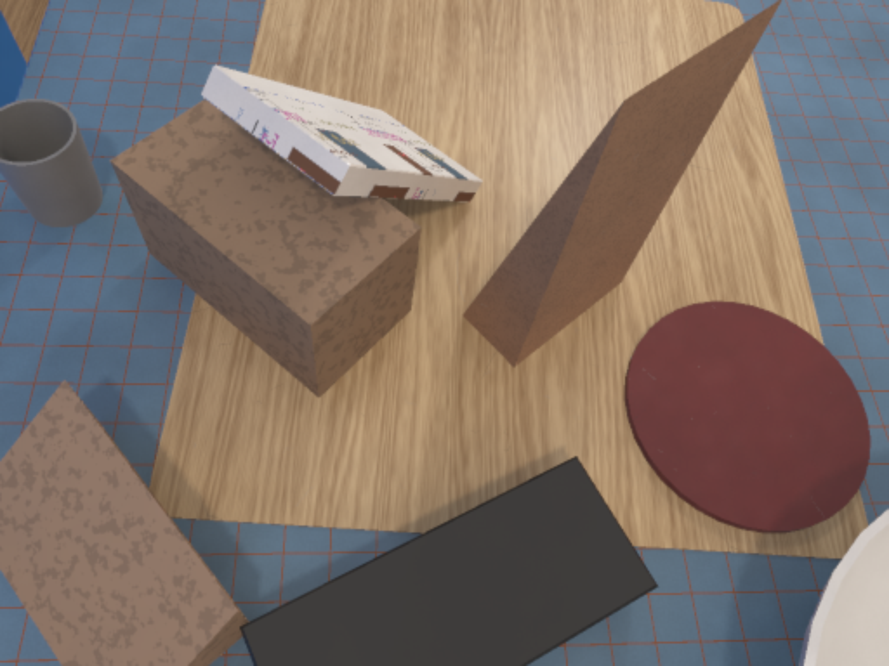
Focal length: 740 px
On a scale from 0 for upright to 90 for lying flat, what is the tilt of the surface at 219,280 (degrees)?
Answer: 0
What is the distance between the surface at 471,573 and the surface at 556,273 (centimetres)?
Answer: 10
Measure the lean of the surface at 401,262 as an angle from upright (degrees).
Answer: 0
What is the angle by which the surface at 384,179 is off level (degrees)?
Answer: 89
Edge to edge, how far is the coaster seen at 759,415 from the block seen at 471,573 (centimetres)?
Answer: 3
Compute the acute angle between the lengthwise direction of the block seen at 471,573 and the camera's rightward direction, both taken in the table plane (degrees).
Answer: 28
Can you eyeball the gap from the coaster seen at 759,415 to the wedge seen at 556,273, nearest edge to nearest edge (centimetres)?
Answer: 2
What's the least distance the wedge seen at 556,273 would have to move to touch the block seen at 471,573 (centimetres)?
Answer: 5
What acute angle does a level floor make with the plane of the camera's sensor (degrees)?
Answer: 30
